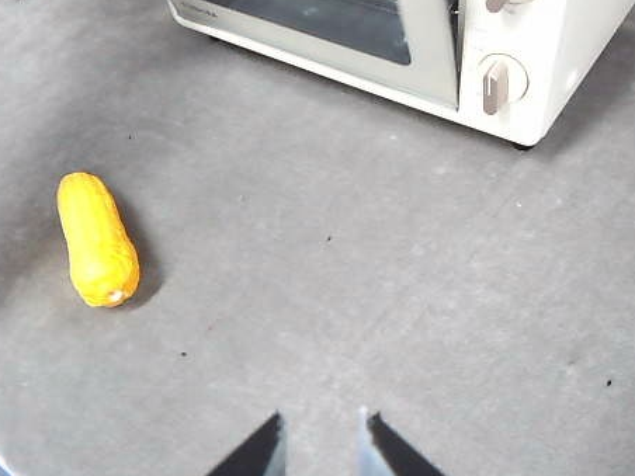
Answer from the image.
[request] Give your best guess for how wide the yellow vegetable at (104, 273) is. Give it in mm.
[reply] 40mm
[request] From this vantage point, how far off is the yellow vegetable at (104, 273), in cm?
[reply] 43.2cm
